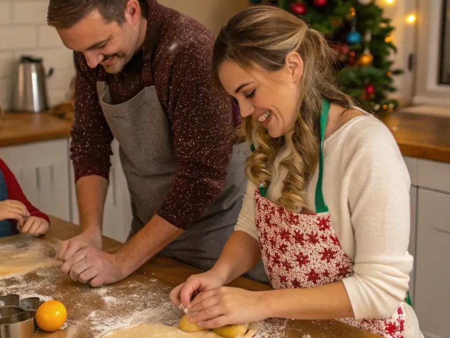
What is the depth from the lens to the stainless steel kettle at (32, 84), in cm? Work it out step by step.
Edges: (31, 56), (31, 113)
Real size across the view ≈ 28.8 cm
Apparent size = 113 - 56 = 57 px
Focal length ≈ 720 px
Depth = focal length × real size / apparent size = 720 × 28.8 / 57 = 363.8 cm
